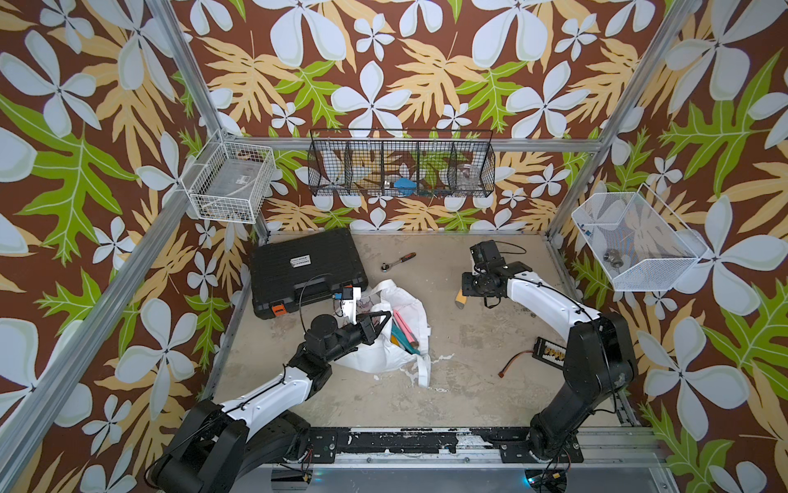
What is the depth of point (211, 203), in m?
0.779
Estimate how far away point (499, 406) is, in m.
0.824
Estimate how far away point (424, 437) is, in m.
0.776
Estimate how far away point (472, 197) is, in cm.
113.8
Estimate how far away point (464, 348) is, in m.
0.927
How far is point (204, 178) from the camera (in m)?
0.821
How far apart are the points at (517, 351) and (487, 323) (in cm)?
12.0
